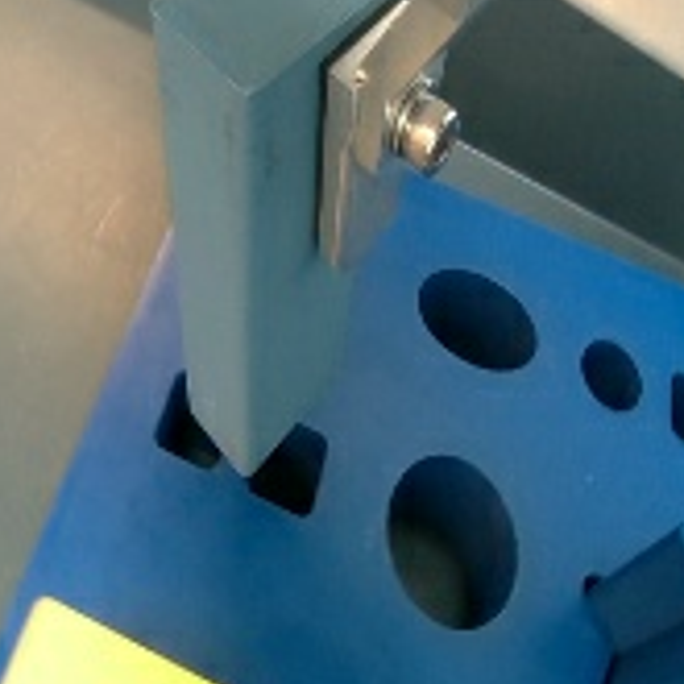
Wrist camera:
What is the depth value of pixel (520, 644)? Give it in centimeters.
20.8 cm
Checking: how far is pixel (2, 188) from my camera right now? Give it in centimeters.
29.7 cm
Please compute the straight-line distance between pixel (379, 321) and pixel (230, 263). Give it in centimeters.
11.6 cm
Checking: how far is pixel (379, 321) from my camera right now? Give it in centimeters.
24.4 cm
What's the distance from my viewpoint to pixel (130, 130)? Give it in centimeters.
32.3 cm
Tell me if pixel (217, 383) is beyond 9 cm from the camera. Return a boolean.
True
